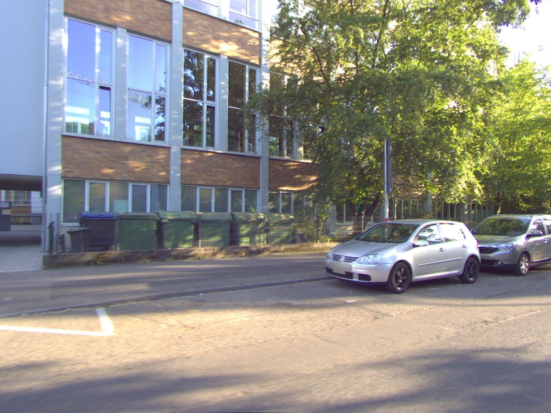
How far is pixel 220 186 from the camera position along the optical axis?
636 inches

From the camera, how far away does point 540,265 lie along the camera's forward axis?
1151 cm

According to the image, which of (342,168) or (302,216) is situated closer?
(342,168)

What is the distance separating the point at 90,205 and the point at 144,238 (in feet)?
14.4

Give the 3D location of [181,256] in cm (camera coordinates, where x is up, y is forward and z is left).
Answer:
(-152, 1065, 301)

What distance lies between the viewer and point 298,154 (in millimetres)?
18560

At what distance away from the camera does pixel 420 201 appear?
25100 mm

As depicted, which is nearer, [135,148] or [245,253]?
[245,253]

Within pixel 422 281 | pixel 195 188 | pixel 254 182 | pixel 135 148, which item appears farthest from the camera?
pixel 254 182

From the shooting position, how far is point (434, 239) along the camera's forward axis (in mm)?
7991

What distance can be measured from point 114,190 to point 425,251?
11.6 meters

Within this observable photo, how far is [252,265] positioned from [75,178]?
8168 millimetres

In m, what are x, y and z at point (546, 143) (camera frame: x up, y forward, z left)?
(3.37, 19.83, -15.04)

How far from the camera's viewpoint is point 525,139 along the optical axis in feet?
66.7

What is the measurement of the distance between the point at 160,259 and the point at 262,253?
3705mm

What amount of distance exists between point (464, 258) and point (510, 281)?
51.2 inches

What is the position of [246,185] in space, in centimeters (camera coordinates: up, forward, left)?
(100, 1676, 147)

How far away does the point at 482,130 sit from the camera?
1297 centimetres

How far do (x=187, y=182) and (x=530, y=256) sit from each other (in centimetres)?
1262

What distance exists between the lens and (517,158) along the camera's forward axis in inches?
916

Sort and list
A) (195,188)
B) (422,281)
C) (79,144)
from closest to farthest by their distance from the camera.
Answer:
(422,281) → (79,144) → (195,188)

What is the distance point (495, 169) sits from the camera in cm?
2025
